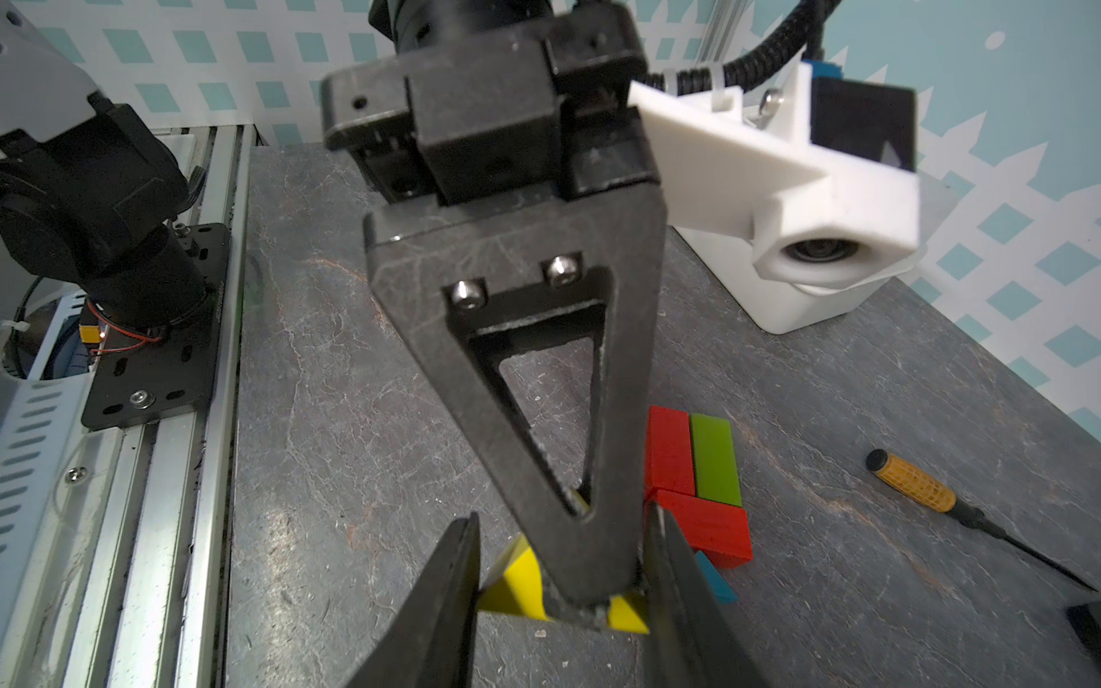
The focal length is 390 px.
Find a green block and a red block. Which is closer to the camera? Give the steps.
Green block: at (713, 440), depth ≈ 28.5 cm
Red block: at (713, 524), depth ≈ 24.9 cm
Depths: 24.9 < 28.5
Closer: red block
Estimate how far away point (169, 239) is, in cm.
28.6
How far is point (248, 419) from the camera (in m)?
0.282
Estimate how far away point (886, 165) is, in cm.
10.1
